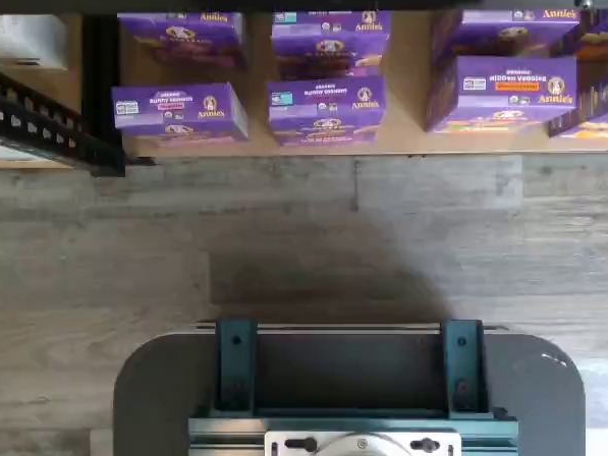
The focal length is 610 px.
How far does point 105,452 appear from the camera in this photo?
39.64 inches

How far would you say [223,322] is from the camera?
25.36 inches

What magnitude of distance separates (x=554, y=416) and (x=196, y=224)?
23.78 inches

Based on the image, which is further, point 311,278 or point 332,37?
point 311,278

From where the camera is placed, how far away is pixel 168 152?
0.943m

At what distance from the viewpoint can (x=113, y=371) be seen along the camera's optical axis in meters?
1.010

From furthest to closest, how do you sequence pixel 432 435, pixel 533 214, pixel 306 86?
pixel 533 214, pixel 306 86, pixel 432 435

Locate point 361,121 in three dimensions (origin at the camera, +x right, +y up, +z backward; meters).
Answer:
(0.071, 0.132, -0.762)

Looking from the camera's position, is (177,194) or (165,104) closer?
(165,104)

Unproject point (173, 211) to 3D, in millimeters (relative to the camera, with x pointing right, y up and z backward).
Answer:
(-214, 27, -1009)

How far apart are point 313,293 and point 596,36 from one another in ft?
1.781

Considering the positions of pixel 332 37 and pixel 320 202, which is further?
pixel 320 202

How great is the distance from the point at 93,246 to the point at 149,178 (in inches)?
5.73

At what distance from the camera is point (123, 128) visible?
0.744m

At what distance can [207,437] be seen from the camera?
602 mm

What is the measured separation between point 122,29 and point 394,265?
0.556 meters

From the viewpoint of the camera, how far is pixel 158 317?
39.71 inches

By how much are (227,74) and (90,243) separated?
359mm

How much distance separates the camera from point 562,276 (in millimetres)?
984

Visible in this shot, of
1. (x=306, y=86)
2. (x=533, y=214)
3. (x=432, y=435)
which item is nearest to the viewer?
(x=432, y=435)

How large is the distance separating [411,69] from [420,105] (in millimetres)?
54

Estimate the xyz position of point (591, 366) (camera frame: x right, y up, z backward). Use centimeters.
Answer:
(45.8, -22.2, -98.2)

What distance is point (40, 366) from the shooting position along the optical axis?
1.015 meters
